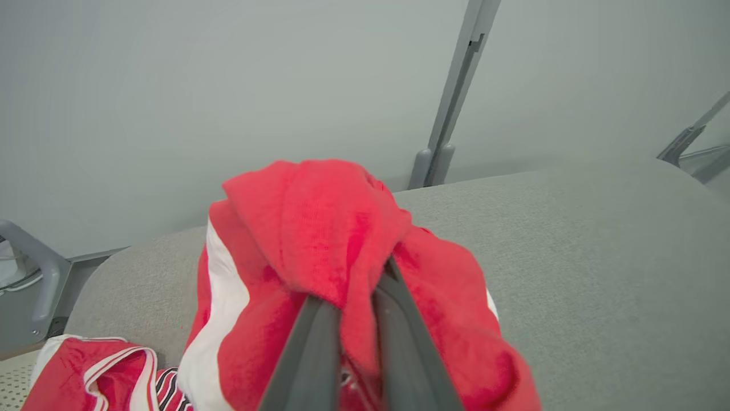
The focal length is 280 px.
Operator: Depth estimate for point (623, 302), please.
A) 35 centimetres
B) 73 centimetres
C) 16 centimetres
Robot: A
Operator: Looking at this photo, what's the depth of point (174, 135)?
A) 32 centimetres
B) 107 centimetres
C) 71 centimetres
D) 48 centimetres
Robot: D
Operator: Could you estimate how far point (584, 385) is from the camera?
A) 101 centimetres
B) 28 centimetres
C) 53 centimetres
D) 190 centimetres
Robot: B
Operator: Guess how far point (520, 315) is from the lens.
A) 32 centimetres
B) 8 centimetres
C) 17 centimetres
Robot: A
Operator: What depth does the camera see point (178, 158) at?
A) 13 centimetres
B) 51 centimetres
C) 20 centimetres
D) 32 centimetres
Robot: B
